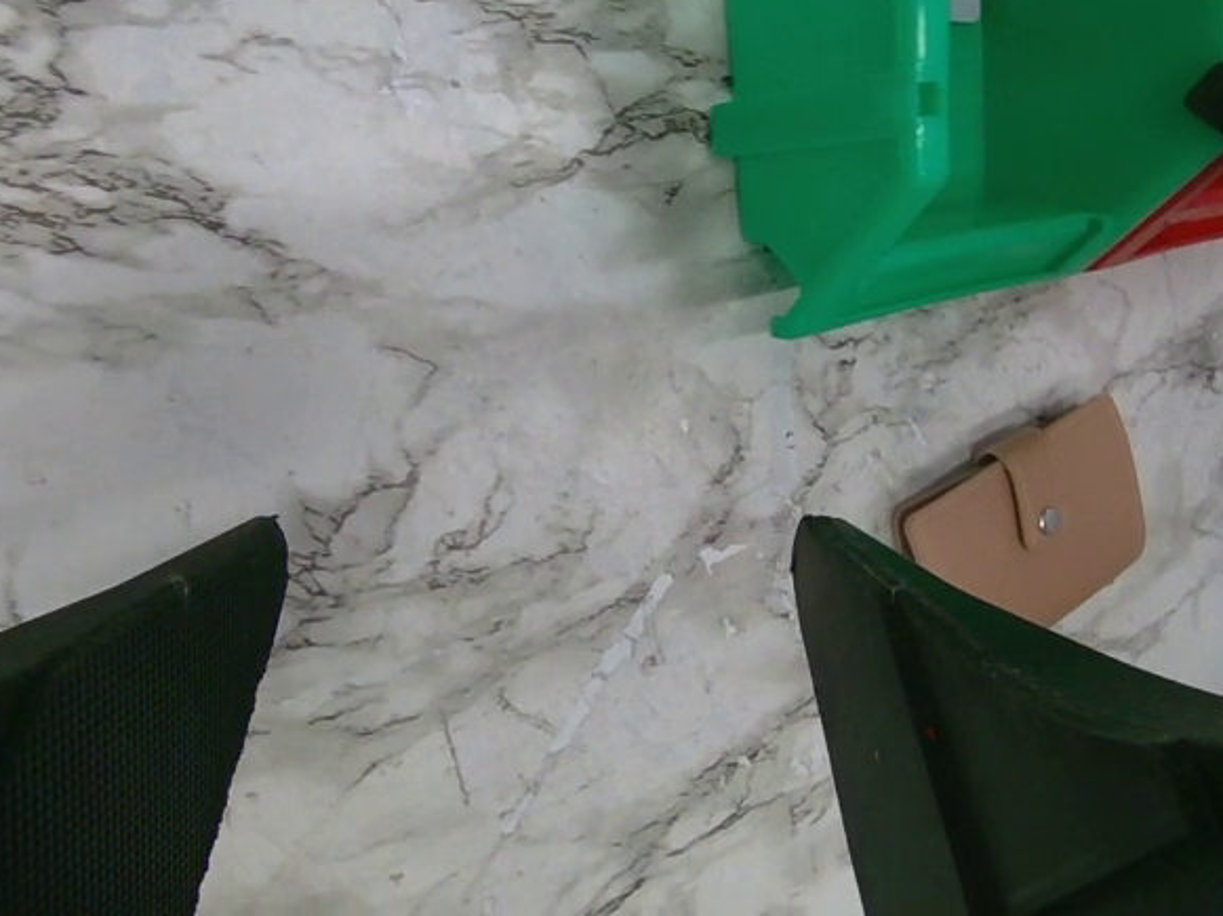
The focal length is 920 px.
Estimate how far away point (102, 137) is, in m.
0.192
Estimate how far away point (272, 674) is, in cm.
22.9
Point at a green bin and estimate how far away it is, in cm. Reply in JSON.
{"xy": [998, 167], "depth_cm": 29.9}
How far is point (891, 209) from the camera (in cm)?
20.3
